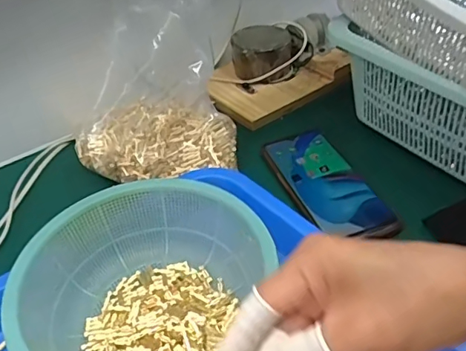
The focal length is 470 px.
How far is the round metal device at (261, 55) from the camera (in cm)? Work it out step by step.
Edges: (231, 52), (292, 52)
True size across the line of sight ≈ 8.0 cm
Apparent size = 292 - 231 = 61 px
Depth = focal length × true size / apparent size = 470 × 8.0 / 61 = 61.6 cm
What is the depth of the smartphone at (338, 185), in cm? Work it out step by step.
Edges: (283, 140), (373, 237)
True size across the line of sight ≈ 13.3 cm
Apparent size = √((373 - 283)² + (237 - 140)²) = 132 px
Depth = focal length × true size / apparent size = 470 × 13.3 / 132 = 47.4 cm
